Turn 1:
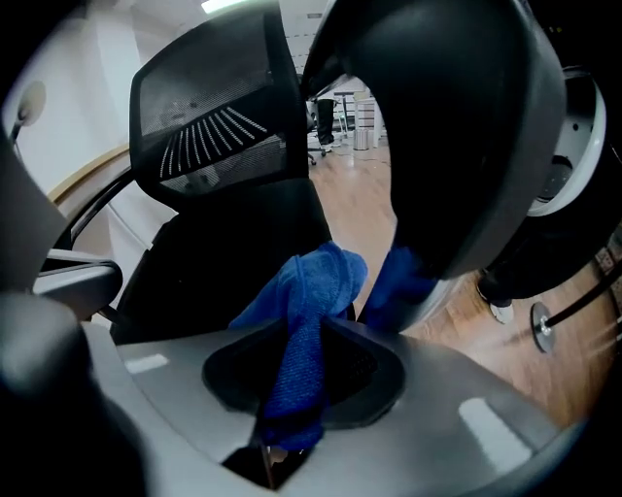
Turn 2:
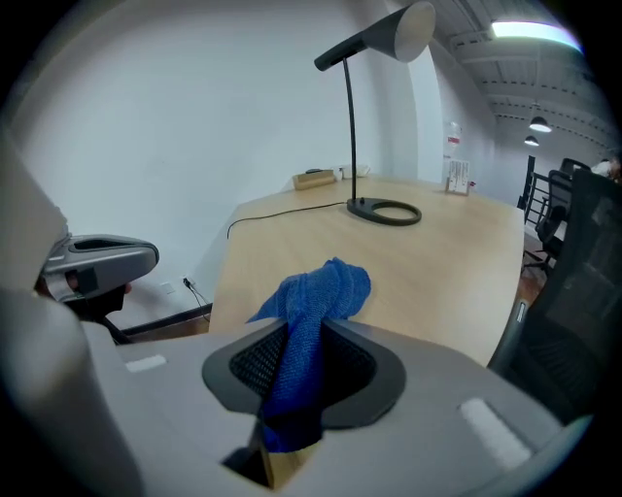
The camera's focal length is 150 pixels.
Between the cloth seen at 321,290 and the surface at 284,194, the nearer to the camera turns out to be the cloth seen at 321,290.
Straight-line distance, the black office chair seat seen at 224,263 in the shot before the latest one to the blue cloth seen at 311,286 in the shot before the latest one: 18.5 cm.
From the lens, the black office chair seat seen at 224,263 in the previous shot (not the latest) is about 22.7 cm away.
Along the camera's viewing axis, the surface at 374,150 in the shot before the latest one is 184.2 cm out.
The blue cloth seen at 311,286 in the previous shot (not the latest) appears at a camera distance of 11.0 cm.
